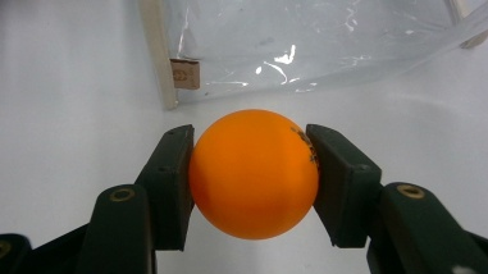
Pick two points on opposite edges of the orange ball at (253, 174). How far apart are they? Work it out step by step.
True size ≈ 4.2 cm
Edges: (253, 110), (253, 238)
Size in pixels = 238 - 110 = 128 px
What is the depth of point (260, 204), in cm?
8.0
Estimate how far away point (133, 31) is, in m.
0.24
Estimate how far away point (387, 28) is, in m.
0.23
